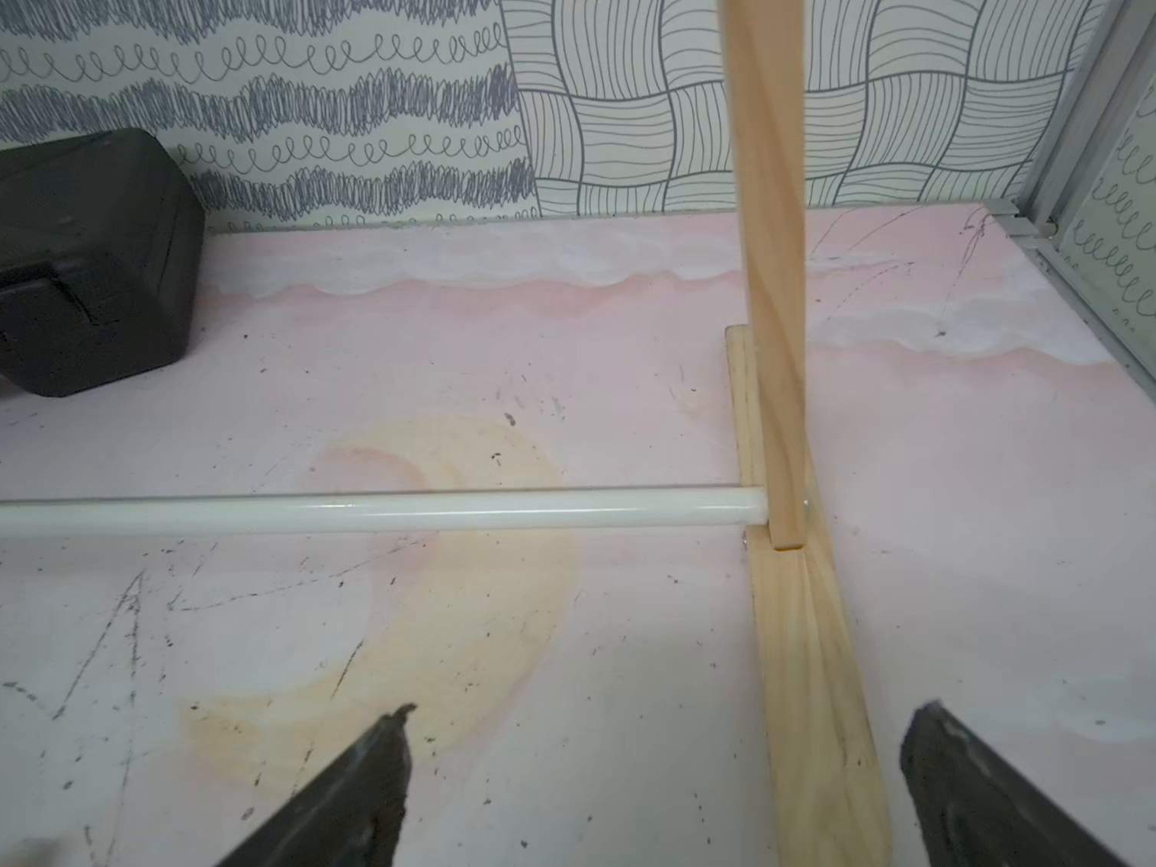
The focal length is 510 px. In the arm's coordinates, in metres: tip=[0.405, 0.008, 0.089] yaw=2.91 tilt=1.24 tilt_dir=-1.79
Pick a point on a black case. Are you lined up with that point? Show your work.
Black case: at (68, 223)
Spot straight below the gripper: (660, 825)
Error right in the image: about -0.291 m
Error up in the image: about 0.214 m
Image right, in the arm's axes = (cos(yaw), sin(yaw)) = (cos(2.91), sin(2.91)) = (-0.973, 0.230)
Image up, in the arm's axes = (-sin(yaw), cos(yaw)) = (-0.230, -0.973)
Move = error right * image right + error up * image up = -0.291 * (-0.973, 0.230) + 0.214 * (-0.230, -0.973) = (0.234, -0.275) m
Target = tip + move = (0.405, 0.008) + (0.234, -0.275) = (0.639, -0.267) m
Distance to move = sqrt(0.234^2 + (-0.275)^2) = 0.361 m
Lined up (within 0.02 m)? 0.361 >= 0.02, so no
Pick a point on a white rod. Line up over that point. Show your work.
White rod: at (668, 506)
Spot straight below the gripper: (660, 825)
Error right in the image: about 0.003 m
Error up in the image: about 0.086 m
Image right, in the arm's axes = (cos(yaw), sin(yaw)) = (cos(2.91), sin(2.91)) = (-0.973, 0.230)
Image up, in the arm's axes = (-sin(yaw), cos(yaw)) = (-0.230, -0.973)
Move = error right * image right + error up * image up = 0.003 * (-0.973, 0.230) + 0.086 * (-0.230, -0.973) = (-0.023, -0.083) m
Target = tip + move = (0.405, 0.008) + (-0.023, -0.083) = (0.382, -0.075) m
Distance to move = sqrt((-0.023)^2 + (-0.083)^2) = 0.086 m
Lined up already (within 0.02 m)? 0.086 >= 0.02, so no
